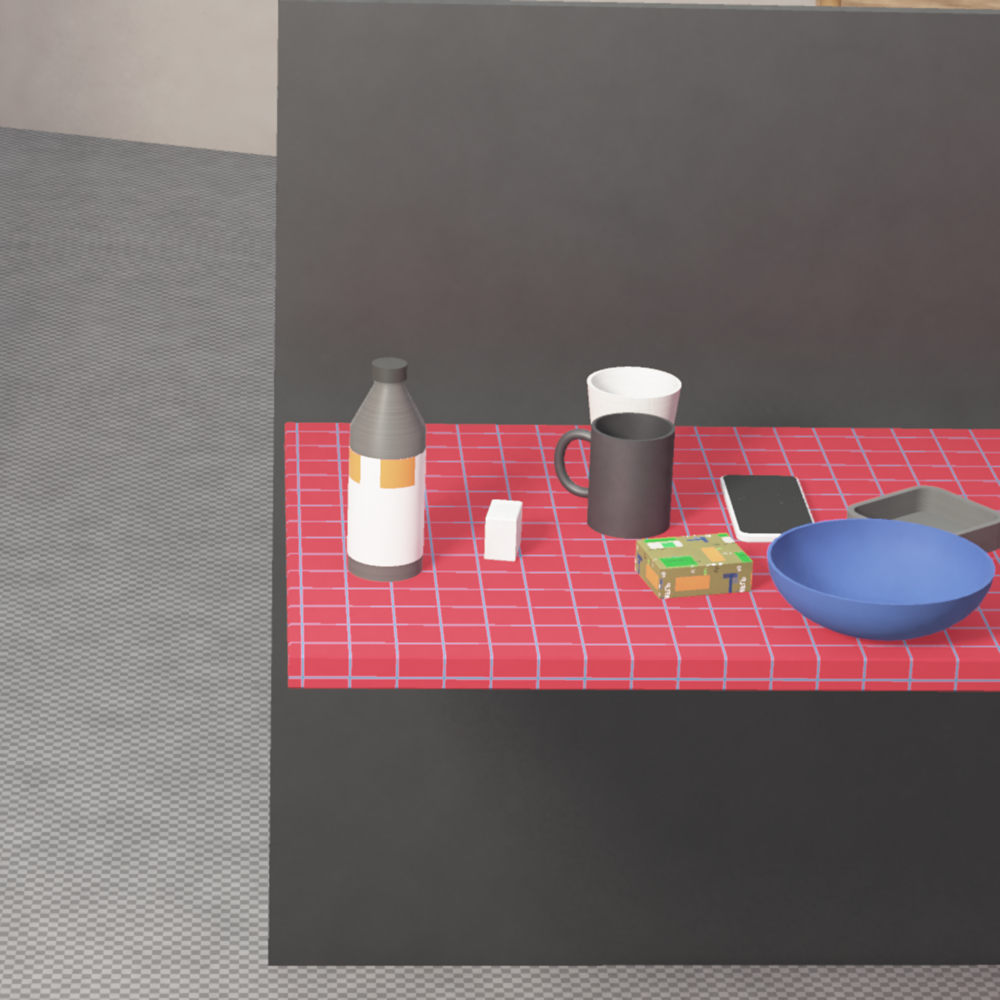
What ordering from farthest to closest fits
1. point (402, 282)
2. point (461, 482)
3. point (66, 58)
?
point (66, 58)
point (402, 282)
point (461, 482)

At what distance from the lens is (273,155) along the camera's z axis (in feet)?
21.73

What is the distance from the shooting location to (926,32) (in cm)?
334.7

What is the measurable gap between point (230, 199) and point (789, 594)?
142.16 inches

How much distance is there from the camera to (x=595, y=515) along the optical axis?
3082 millimetres

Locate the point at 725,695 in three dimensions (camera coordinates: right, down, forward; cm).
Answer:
(23.5, 20.3, 359.2)

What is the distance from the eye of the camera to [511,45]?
10.910 feet

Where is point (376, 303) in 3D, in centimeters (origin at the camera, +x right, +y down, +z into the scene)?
(-12.2, -19.4, 341.2)

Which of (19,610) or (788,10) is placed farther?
(19,610)

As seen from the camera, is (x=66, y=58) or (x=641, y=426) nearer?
(x=641, y=426)

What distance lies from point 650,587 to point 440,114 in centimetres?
61.7

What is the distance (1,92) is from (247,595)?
2.39 meters

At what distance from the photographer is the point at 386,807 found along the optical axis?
3.62 m

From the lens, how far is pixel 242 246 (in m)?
6.07

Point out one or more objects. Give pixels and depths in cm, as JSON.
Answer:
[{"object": "box", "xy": [693, 566], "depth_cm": 294.3}, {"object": "mug", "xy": [624, 473], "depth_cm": 305.1}]

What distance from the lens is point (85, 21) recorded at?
6628 millimetres

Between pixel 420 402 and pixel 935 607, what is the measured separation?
79.0 cm

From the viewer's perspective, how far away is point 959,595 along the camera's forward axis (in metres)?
2.93
